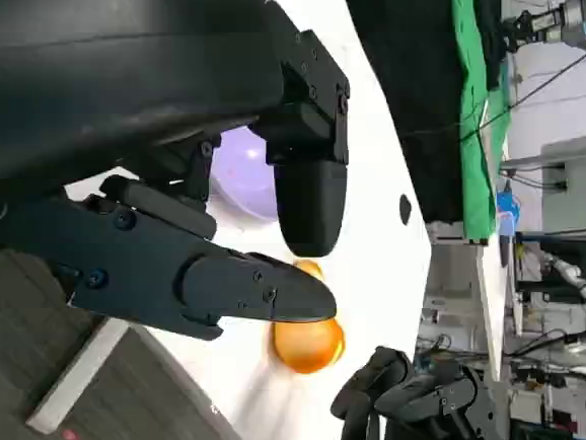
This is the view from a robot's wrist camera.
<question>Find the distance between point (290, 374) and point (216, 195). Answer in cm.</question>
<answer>~19.4cm</answer>
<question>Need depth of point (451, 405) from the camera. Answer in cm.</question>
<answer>~21.8cm</answer>
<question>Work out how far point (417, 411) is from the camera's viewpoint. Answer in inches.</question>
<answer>~8.5in</answer>
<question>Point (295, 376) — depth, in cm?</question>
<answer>~39.7cm</answer>
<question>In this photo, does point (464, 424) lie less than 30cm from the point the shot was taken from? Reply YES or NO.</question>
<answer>YES</answer>
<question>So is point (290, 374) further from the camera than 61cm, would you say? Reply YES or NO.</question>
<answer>NO</answer>
